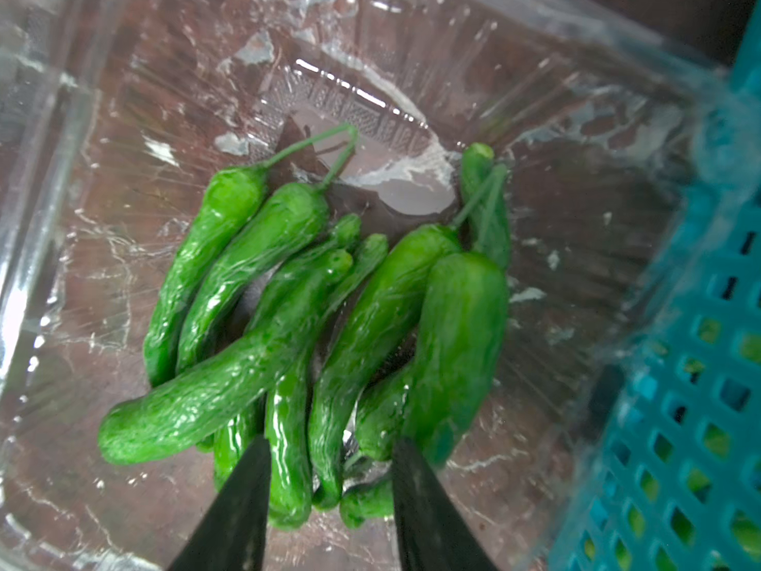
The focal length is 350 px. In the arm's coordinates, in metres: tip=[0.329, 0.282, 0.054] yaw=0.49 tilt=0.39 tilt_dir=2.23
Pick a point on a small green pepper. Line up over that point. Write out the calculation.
Small green pepper: pixel (154, 425)
Where the gripper would land: (335, 415)
Error right in the image ~ -0.056 m
Error up in the image ~ 0.001 m
Image right, in the arm's axes = (cos(yaw), sin(yaw)) = (cos(0.49), sin(0.49)) = (0.882, 0.471)
Image up, in the arm's axes = (-sin(yaw), cos(yaw)) = (-0.471, 0.882)
Move = error right * image right + error up * image up = -0.056 * (0.882, 0.471) + 0.001 * (-0.471, 0.882) = (-0.050, -0.025) m
Target = tip + move = (0.329, 0.282) + (-0.050, -0.025) = (0.279, 0.257) m
Length of the move = sqrt((-0.050)**2 + (-0.025)**2) = 0.056 m
Lined up before moving (within 0.02 m)? 0.056 >= 0.02, so no
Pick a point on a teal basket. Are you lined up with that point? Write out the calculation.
Teal basket: pixel (707, 490)
Where the gripper would land: (335, 415)
Error right in the image ~ 0.103 m
Error up in the image ~ -0.009 m
Image right, in the arm's axes = (cos(yaw), sin(yaw)) = (cos(0.49), sin(0.49)) = (0.882, 0.471)
Image up, in the arm's axes = (-sin(yaw), cos(yaw)) = (-0.471, 0.882)
Move = error right * image right + error up * image up = 0.103 * (0.882, 0.471) + (-0.009) * (-0.471, 0.882) = (0.095, 0.041) m
Target = tip + move = (0.329, 0.282) + (0.095, 0.041) = (0.424, 0.323) m
Length of the move = sqrt(0.095**2 + 0.041**2) = 0.103 m
Lined up (within 0.02 m)? 0.103 >= 0.02, so no
